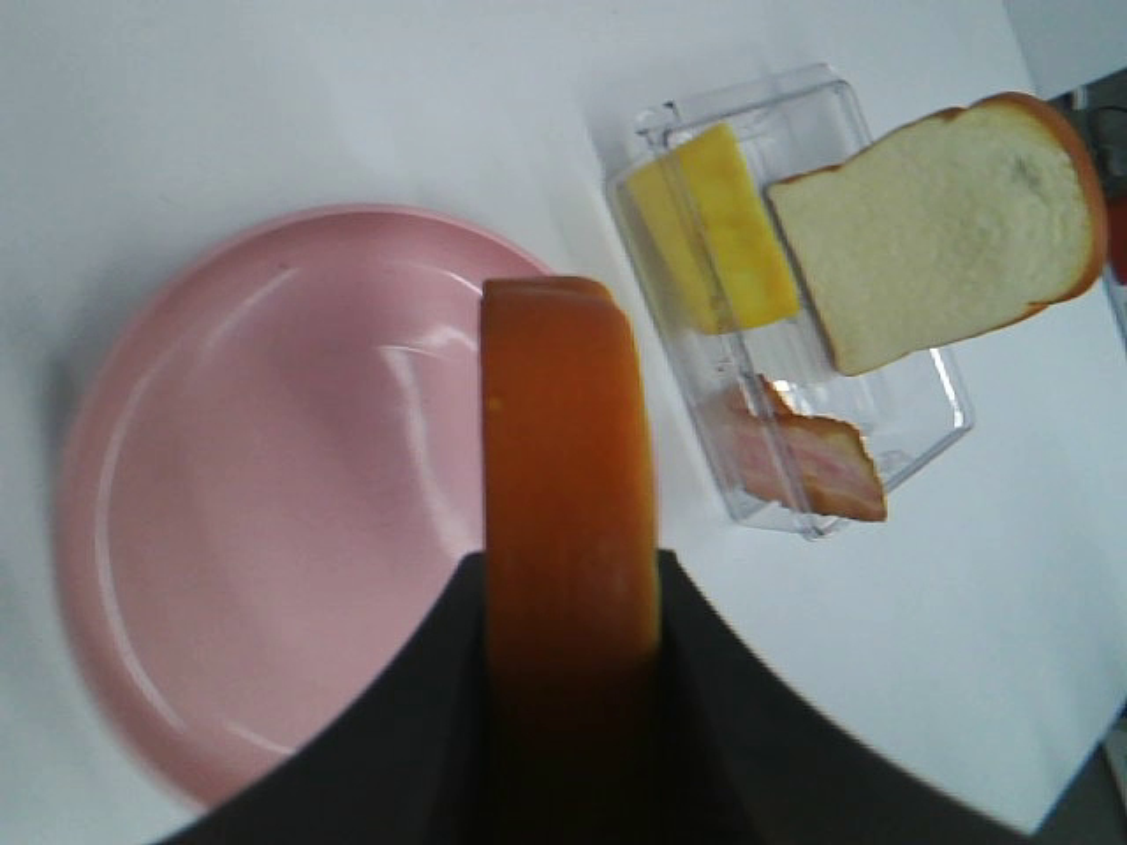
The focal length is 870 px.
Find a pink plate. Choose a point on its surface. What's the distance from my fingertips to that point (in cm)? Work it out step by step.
Where the fingertips would meet: at (560, 612), depth: about 12.1 cm
Pink plate: at (272, 484), depth: about 29.0 cm
Ahead = object depth - fingertip depth = 29.0 - 12.1 = 16.9 cm
Right of the fingertips: about -9.6 cm
Down from the fingertips: about 0.2 cm
Distance = sqrt(ahead^2 + right^2 + down^2) = sqrt(16.9^2 + (-9.6)^2 + 0.2^2) = 19.4 cm
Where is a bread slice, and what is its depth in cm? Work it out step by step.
Position in the image: (964, 224)
Edges: (909, 125), (989, 330)
Size in pixels = sqrt((989 - 909)^2 + (330 - 125)^2) = 220 px
Physical size: about 9.8 cm
Depth = focal length * physical size / size in pixels = 870 * 9.8 / 220 = 38.8 cm
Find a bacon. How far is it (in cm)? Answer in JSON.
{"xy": [842, 484], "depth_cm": 33.7}
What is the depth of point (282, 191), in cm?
31.6
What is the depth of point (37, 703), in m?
0.250
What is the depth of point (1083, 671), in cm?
54.9
